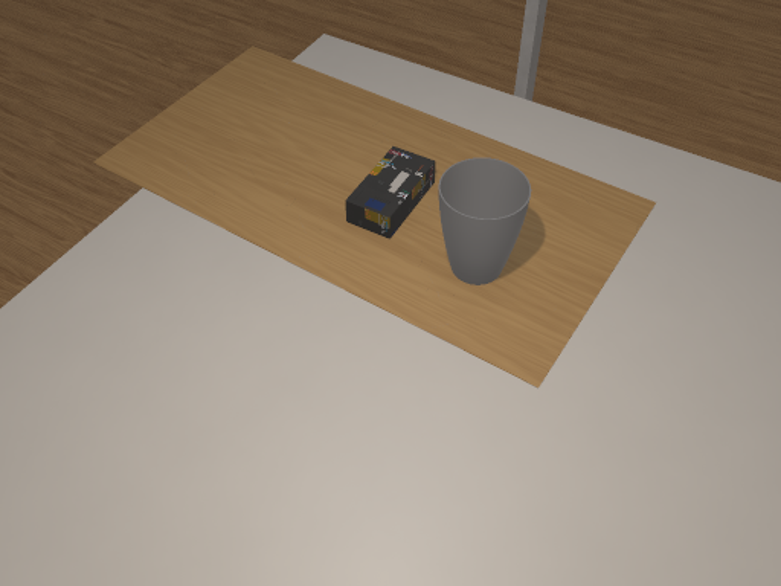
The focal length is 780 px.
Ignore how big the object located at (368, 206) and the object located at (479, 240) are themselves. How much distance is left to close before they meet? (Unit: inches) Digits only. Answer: 2.4
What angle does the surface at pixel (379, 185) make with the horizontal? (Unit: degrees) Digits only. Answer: 0
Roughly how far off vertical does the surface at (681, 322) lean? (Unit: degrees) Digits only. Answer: 90
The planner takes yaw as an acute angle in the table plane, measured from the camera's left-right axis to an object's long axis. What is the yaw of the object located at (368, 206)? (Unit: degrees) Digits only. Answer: 60
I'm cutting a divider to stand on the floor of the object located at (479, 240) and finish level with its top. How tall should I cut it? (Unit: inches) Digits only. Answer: 4.1
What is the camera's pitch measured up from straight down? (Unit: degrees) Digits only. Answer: 40
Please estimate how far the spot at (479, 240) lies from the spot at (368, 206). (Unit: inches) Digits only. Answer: 5.9
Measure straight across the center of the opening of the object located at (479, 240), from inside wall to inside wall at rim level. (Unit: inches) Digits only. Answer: 3.3
